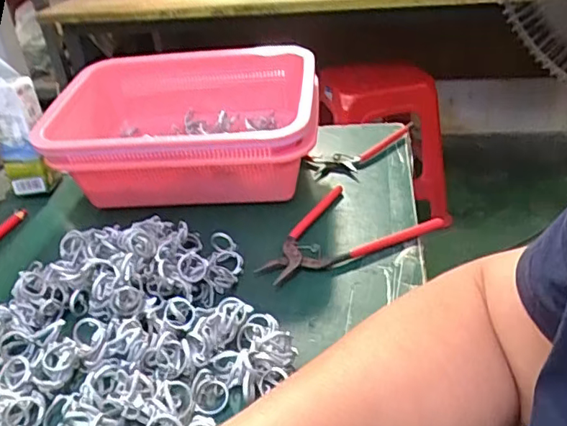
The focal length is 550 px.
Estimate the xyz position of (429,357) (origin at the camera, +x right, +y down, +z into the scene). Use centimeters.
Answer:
(7.4, 7.3, 27.8)

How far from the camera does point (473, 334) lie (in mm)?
290

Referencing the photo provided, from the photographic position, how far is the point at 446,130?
213.4cm

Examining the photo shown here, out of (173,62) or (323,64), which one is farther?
(323,64)

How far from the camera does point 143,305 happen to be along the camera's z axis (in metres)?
0.412

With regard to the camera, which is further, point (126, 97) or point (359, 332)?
point (126, 97)

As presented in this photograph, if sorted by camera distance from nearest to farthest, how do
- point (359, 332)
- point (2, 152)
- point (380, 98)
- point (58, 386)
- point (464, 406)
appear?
point (464, 406) → point (359, 332) → point (58, 386) → point (2, 152) → point (380, 98)

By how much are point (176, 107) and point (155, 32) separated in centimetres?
125.4

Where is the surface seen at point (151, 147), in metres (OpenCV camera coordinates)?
(-0.116, -0.058, 0.482)

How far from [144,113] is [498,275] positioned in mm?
457

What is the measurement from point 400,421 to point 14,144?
0.489 meters

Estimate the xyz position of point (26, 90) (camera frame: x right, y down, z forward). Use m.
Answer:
(-0.269, -0.128, 0.573)

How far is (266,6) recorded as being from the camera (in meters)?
1.245

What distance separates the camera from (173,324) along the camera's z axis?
40.6 centimetres

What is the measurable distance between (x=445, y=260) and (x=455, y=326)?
1409 mm

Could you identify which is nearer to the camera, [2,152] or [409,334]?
[409,334]

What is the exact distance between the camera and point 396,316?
30.2 cm

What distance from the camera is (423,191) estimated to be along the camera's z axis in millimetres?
1607

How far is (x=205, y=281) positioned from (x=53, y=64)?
1.391 metres

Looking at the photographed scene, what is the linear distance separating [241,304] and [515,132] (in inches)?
76.46

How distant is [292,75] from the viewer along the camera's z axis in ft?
2.013

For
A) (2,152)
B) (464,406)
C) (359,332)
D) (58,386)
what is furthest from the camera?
(2,152)

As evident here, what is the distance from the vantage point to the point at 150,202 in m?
0.556
